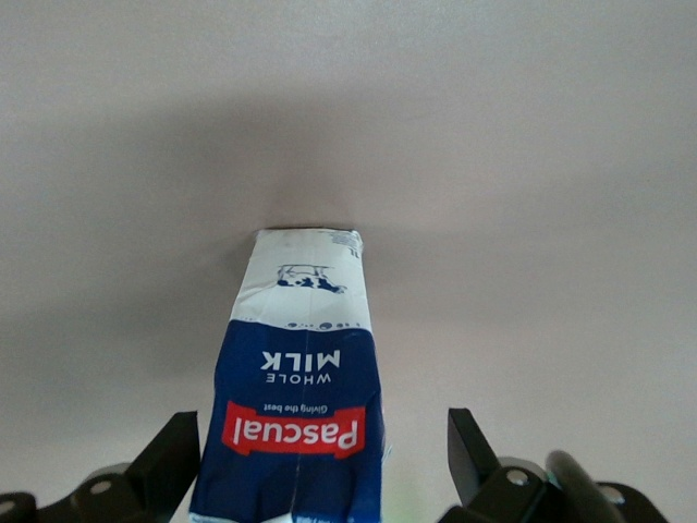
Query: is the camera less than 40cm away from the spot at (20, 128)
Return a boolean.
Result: true
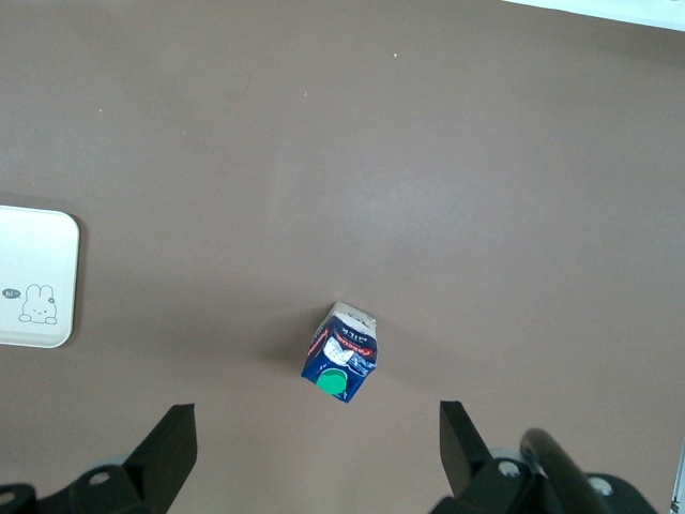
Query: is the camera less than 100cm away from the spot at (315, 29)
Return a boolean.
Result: true
